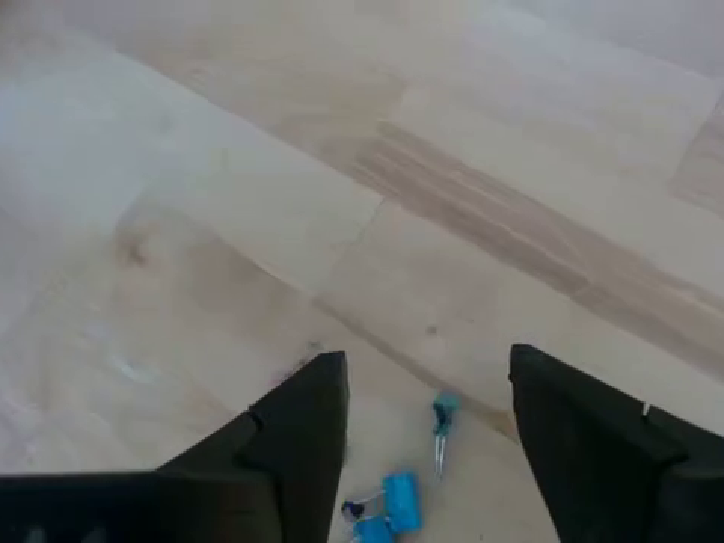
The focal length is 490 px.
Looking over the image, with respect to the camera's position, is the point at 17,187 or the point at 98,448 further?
the point at 17,187

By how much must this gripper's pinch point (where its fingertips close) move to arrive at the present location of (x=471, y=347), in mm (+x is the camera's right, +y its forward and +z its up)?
(21, 47, -4)

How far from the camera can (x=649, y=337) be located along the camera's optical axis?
142 mm

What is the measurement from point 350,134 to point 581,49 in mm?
92

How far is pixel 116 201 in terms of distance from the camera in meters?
0.218

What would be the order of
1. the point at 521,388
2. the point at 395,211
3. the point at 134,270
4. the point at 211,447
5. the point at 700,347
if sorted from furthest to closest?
the point at 134,270, the point at 395,211, the point at 700,347, the point at 521,388, the point at 211,447

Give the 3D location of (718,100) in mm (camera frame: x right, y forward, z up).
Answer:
(120, 159, 58)

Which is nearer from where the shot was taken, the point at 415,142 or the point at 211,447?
the point at 211,447

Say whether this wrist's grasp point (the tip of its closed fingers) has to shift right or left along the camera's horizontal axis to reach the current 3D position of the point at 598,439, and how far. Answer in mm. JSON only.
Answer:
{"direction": "right", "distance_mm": 20}

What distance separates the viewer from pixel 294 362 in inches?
6.75

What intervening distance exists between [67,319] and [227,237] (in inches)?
3.02

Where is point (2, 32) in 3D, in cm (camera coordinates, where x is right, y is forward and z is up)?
(-20.2, 28.1, 13.4)

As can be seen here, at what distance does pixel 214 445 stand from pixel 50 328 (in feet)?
0.586

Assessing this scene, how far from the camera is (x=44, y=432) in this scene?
0.191 metres

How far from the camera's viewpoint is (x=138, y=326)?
19.4 centimetres

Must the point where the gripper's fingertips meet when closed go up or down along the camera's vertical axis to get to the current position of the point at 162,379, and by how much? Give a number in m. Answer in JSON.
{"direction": "down", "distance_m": 0.020}

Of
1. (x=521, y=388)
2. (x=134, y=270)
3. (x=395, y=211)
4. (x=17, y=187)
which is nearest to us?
(x=521, y=388)

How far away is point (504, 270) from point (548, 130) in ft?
0.180

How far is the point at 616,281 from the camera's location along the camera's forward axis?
15.0 centimetres

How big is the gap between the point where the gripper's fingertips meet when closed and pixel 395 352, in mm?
54

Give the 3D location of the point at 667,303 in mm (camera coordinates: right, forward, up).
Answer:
(93, 144, -10)

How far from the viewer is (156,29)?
0.247 m

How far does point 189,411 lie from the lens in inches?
6.96

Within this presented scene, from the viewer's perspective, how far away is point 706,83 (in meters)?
0.162

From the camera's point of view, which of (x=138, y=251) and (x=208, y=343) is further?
(x=138, y=251)

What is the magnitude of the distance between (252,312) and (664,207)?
145 millimetres

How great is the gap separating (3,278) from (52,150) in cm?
6.5
